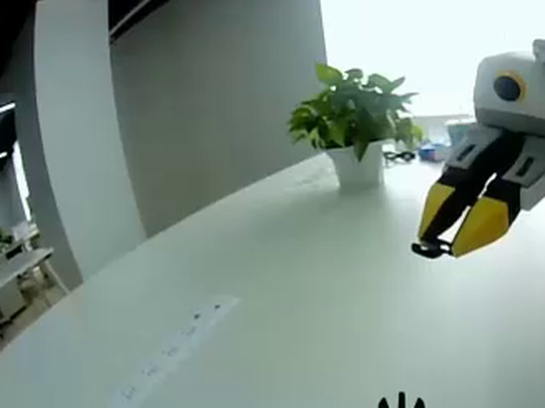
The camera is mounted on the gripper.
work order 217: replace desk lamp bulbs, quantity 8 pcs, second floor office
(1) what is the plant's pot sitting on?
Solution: the white table
(2) Next: the white table near (540, 334) or the point near (359, 123), which is closer to the camera?
Solution: the white table
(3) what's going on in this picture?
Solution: a robot gripper with yellow and black fingers reaches in over a big white table, with a leafy plant near the back and grey and white walls behind.
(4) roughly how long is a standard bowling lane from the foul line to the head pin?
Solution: it's about 18.3 metres, or 60 feet.
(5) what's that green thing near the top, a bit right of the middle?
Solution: it's a leafy green plant in a white pot.
(6) Estimate the distance between the camera and the point near (160, 369).
Solution: roughly 0.391 m
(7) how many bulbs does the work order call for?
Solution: 8 pcs
